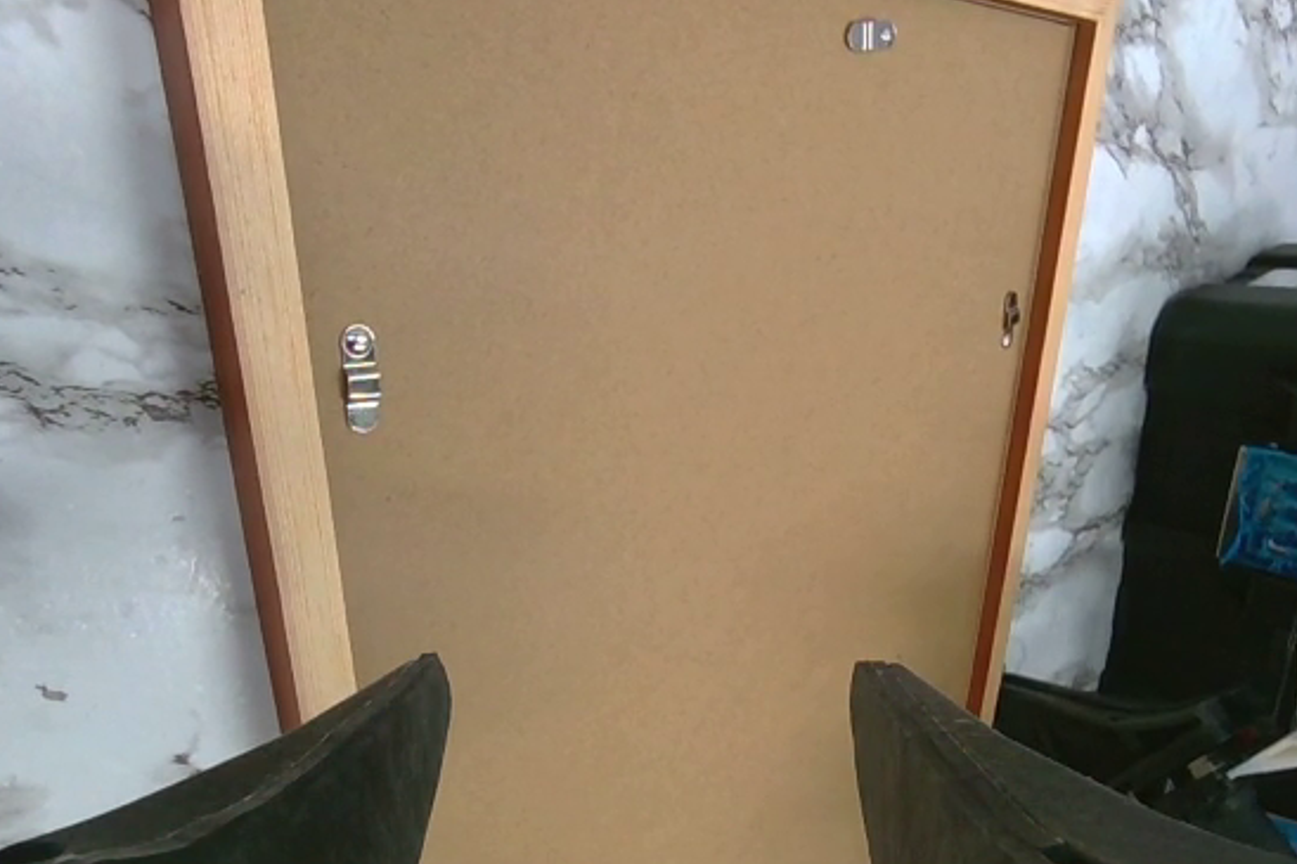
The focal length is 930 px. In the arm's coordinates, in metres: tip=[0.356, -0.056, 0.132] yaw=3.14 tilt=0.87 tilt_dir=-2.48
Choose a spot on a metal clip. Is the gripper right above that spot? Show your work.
Metal clip: pixel (360, 351)
Where the gripper would land: (364, 527)
Error right in the image ~ 0.004 m
Error up in the image ~ 0.041 m
Image right, in the arm's axes = (cos(yaw), sin(yaw)) = (cos(3.14), sin(3.14)) = (-1.000, 0.002)
Image up, in the arm's axes = (-sin(yaw), cos(yaw)) = (-0.002, -1.000)
Move = error right * image right + error up * image up = 0.004 * (-1.000, 0.002) + 0.041 * (-0.002, -1.000) = (-0.004, -0.041) m
New position = tip + move = (0.356, -0.056) + (-0.004, -0.041) = (0.352, -0.097) m
Distance to move = sqrt((-0.004)**2 + (-0.041)**2) = 0.041 m
Lined up (within 0.02 m)? 0.041 >= 0.02, so no
